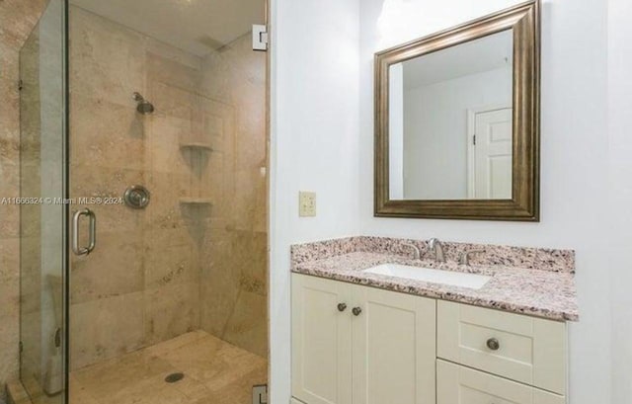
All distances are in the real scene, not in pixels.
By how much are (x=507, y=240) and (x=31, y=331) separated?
235cm

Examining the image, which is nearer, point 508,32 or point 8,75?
point 508,32

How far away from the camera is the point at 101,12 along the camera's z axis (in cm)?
190

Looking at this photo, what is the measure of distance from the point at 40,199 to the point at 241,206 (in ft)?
3.23

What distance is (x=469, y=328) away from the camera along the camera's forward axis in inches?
37.6

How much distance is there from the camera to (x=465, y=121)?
1494 mm

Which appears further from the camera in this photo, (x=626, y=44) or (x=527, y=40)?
(x=527, y=40)

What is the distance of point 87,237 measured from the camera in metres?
1.94

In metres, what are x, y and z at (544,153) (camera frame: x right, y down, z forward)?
(0.90, -0.19, 1.28)

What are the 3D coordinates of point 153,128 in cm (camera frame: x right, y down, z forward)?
(-108, -48, 216)

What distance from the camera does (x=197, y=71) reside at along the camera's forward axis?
214 centimetres

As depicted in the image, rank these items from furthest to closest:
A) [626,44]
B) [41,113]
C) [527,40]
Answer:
[41,113] → [527,40] → [626,44]

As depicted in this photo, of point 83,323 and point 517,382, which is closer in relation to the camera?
point 517,382

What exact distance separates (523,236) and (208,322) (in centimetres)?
191

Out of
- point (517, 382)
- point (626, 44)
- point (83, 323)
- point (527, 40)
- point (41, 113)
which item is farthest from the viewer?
point (83, 323)

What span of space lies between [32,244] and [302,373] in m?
1.52

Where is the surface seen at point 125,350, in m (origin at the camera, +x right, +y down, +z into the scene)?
(-1.20, 0.94, 2.05)

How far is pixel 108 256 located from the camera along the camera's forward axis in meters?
2.03

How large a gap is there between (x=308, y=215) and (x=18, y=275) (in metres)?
1.59

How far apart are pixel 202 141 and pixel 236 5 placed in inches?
34.1

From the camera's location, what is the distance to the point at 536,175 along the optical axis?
1.29 m

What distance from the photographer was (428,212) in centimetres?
158

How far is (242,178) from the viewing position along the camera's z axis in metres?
1.96
